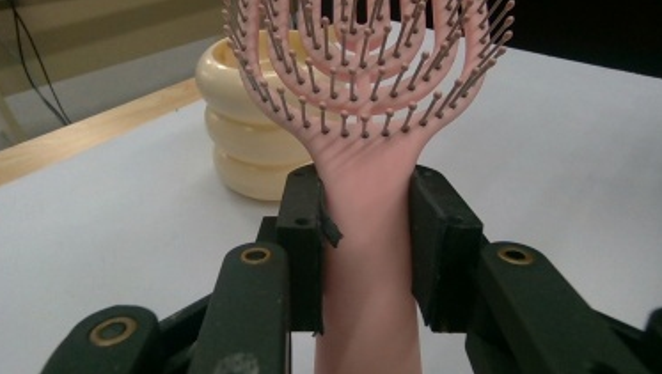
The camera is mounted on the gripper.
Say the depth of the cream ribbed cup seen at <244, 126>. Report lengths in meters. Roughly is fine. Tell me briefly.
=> Approximately 0.25 m.
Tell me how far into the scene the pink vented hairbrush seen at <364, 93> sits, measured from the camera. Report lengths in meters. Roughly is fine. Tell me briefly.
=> It's roughly 0.09 m from the lens.
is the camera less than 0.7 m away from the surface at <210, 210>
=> yes
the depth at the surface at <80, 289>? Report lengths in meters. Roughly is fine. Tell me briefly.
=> Depth: 0.22 m.
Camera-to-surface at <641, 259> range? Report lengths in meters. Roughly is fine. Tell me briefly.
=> Depth: 0.24 m.
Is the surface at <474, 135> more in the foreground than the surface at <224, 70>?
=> no
